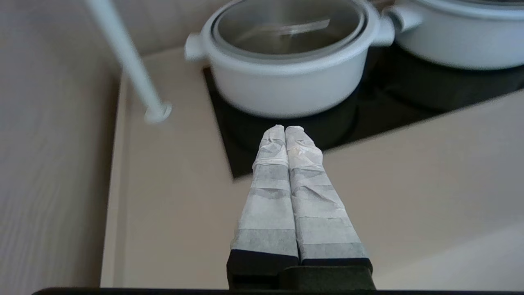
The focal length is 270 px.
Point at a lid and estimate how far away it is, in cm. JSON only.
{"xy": [264, 29], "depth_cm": 65.8}
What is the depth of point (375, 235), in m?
0.368
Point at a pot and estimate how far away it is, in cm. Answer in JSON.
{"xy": [279, 83], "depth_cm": 43.9}
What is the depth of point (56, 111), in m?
0.414
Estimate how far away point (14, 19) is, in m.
0.395
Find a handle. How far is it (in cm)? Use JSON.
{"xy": [193, 48], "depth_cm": 52.6}
